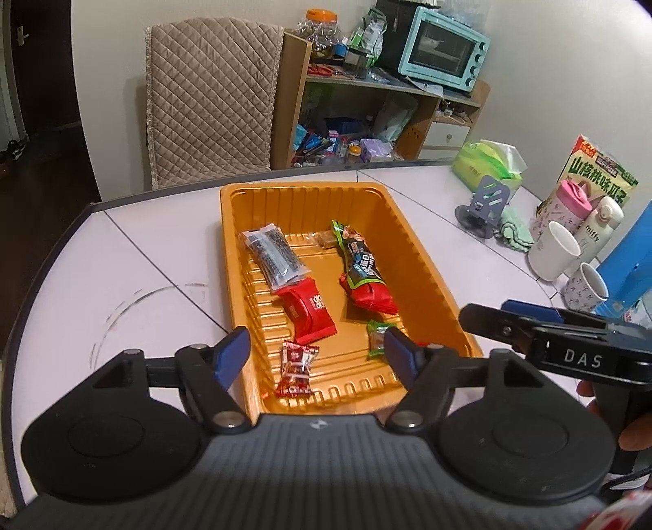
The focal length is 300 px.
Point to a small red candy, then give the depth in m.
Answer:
(295, 368), 0.262 m

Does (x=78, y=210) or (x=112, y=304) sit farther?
(x=78, y=210)

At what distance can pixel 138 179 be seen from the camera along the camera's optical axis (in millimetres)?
1154

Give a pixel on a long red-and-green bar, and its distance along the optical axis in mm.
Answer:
(363, 269), 344 mm

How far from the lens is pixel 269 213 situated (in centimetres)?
36.8

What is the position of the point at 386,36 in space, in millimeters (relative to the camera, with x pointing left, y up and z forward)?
(-260, 845, 918)

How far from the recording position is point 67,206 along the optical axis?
4.194 ft

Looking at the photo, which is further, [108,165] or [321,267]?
[108,165]

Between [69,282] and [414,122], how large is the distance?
1.27 m

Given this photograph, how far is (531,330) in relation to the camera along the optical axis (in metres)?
0.13

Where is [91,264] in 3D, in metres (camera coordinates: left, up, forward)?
(0.285, -0.008, 0.303)

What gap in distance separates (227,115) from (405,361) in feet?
3.25

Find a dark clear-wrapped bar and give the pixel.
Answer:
[273, 257]

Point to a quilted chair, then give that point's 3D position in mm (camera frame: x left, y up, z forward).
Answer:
[212, 102], at (340, 495, 838)

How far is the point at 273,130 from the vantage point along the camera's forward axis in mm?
1005

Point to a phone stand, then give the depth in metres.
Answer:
(483, 205), 0.462 metres

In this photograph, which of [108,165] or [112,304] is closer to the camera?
[112,304]

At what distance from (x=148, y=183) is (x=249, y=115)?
616 mm

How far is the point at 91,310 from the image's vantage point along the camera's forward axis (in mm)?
266

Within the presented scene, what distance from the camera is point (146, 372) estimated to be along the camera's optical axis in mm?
77

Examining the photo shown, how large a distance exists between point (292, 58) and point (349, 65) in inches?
8.51

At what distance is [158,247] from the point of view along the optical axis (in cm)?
34.3

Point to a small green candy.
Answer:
(377, 338)
